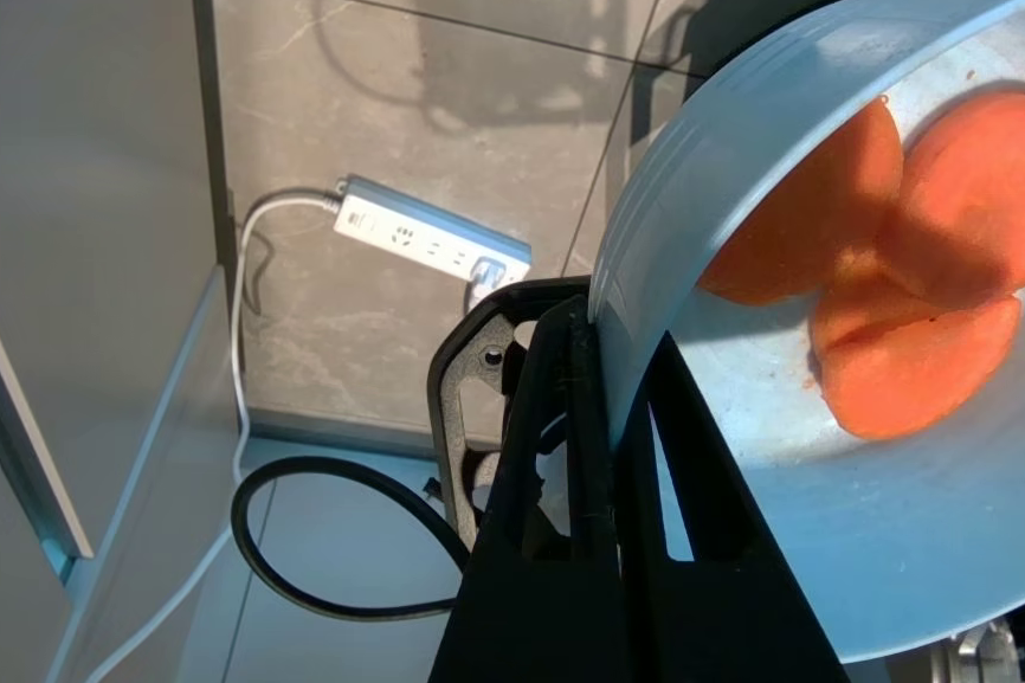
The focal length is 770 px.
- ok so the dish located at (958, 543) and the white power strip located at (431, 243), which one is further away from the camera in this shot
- The white power strip.
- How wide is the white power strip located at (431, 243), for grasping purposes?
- 6.0 centimeters.
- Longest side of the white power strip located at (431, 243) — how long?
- 20.8 centimeters.
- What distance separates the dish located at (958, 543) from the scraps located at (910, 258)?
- 6.0 centimeters.
